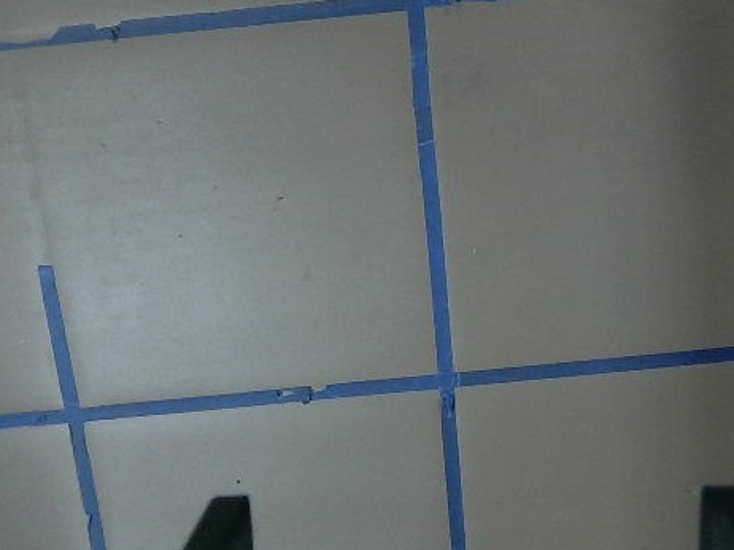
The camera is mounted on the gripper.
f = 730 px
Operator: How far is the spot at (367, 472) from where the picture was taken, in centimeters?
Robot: 50.7
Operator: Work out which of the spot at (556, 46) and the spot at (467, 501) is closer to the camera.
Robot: spot at (556, 46)
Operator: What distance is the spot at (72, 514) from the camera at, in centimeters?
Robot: 52.6
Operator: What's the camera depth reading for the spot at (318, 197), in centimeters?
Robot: 46.3
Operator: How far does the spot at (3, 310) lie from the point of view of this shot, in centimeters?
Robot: 49.1
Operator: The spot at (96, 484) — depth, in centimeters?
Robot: 52.0
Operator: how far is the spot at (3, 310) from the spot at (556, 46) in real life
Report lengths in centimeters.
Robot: 38.7
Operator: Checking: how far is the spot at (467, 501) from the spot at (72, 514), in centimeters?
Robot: 27.1
